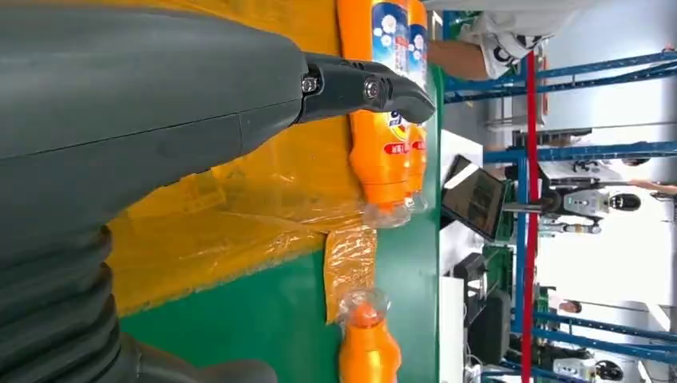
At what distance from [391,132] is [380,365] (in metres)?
0.27

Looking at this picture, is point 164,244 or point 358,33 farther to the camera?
point 358,33

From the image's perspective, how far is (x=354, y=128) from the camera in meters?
0.42

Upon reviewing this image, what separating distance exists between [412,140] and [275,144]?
202 millimetres

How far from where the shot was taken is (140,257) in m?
0.23

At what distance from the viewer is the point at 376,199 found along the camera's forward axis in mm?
445

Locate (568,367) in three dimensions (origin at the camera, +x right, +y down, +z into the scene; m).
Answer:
(1.960, 1.527, 2.964)

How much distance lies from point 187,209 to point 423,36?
1.248ft

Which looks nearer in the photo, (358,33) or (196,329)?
(196,329)

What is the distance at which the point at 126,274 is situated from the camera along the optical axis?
8.63 inches

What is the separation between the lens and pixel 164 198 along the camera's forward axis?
24.1 cm

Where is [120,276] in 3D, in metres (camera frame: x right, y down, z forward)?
(-0.143, 0.053, 0.217)

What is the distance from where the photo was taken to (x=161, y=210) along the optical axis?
0.783ft

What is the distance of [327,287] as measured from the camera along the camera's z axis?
41.4 cm

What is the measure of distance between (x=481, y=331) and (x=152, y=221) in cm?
105.3

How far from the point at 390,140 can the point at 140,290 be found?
301mm

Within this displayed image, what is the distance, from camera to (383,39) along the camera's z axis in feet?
1.29

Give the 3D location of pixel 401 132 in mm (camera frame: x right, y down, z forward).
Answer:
(70, -76, 422)

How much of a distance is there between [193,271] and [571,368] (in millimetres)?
3722

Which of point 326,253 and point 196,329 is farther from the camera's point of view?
point 326,253

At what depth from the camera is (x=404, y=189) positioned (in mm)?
453
